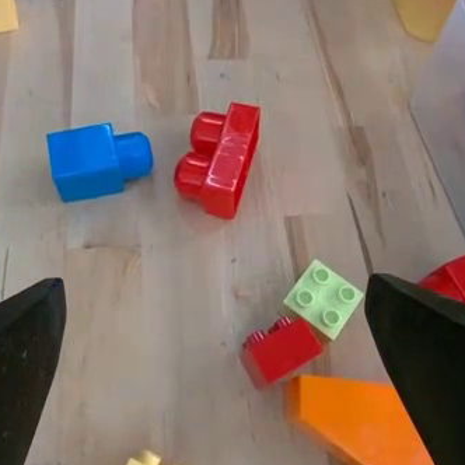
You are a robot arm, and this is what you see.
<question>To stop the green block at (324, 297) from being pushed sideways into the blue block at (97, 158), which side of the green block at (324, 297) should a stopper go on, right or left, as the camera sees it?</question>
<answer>left</answer>
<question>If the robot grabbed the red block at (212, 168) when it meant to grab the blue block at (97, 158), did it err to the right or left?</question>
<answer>right</answer>
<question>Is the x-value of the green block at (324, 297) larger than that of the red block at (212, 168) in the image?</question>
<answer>yes</answer>
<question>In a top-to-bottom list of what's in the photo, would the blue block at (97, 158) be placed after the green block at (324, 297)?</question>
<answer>no</answer>
